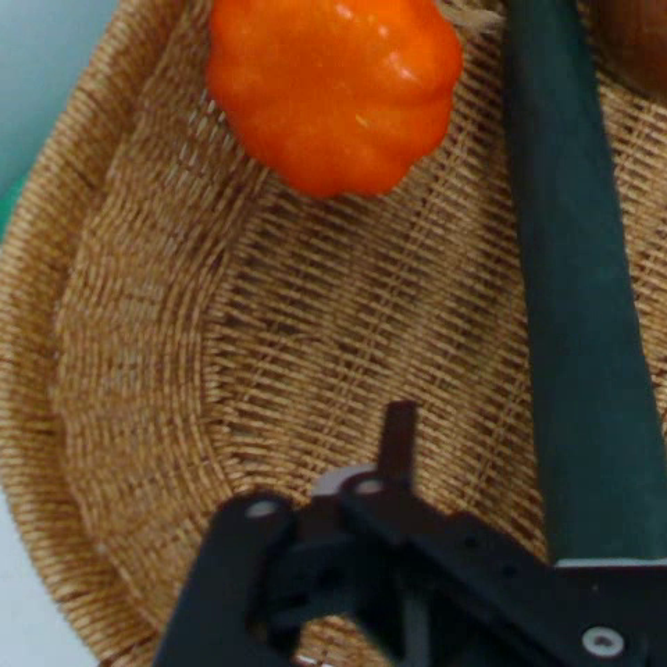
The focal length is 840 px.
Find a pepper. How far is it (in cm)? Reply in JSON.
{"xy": [331, 89], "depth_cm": 26.6}
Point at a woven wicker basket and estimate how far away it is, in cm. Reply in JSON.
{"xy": [211, 330], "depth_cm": 31.2}
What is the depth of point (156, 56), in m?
0.266
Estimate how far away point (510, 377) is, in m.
0.320
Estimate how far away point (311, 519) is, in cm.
13.5
